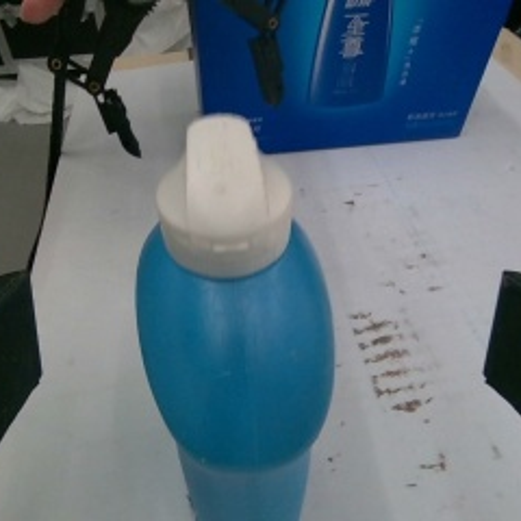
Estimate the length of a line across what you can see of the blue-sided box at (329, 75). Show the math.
Actual size: about 24.4 cm
Edge pixels: (198, 75), (480, 75)
Size in the image = 480 - 198 = 282 px
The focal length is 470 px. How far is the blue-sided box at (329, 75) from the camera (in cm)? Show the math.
Distance = focal length * actual size / size in the image = 470 * 24.4 / 282 = 40.7 cm
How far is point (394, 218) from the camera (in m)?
0.38
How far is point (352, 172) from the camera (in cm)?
42.0
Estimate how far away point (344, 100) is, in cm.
41.1
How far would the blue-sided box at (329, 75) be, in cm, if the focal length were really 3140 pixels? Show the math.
Distance = focal length * actual size / size in the image = 3140 * 24.4 / 282 = 271.7 cm
